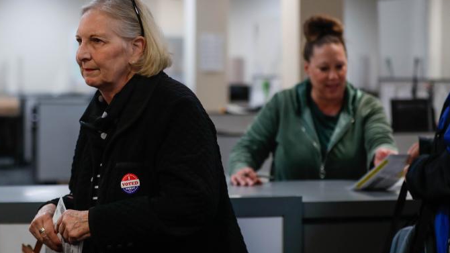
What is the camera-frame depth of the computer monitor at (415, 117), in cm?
782.8
